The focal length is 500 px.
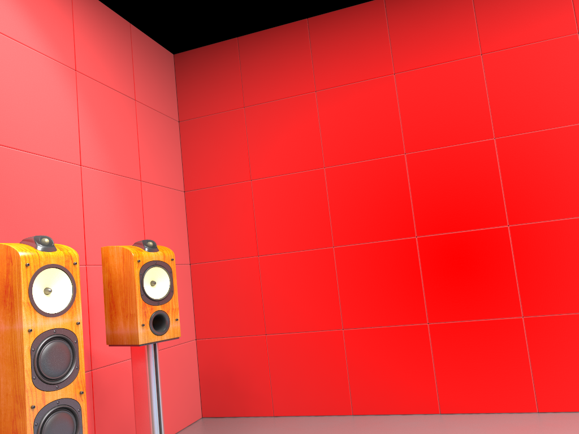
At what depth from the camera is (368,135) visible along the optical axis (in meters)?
3.07

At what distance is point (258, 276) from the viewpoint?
3.22 meters

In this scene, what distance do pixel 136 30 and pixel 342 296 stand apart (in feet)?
6.89

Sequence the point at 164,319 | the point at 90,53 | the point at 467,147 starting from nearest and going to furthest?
the point at 164,319, the point at 90,53, the point at 467,147

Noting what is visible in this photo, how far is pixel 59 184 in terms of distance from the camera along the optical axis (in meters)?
2.35

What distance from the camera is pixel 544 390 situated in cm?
265

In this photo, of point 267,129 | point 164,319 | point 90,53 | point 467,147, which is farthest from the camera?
point 267,129

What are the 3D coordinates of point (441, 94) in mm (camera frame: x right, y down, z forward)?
(893, -723, 2948)

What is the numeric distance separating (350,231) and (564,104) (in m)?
1.37

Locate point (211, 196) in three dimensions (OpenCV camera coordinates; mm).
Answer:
(-524, -139, 3377)

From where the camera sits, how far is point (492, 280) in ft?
9.11

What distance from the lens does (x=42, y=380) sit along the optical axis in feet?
4.81

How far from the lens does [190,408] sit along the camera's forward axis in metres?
3.14

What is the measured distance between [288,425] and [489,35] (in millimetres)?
2529

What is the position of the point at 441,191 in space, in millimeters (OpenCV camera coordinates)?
(881, -149, 2900)

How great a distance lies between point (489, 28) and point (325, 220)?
4.80ft

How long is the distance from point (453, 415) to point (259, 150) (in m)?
1.96

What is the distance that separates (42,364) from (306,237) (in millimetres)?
1890

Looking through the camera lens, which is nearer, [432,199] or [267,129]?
[432,199]

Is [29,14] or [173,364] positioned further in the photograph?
[173,364]

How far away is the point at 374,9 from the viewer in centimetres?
312

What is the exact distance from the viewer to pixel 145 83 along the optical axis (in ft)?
10.4
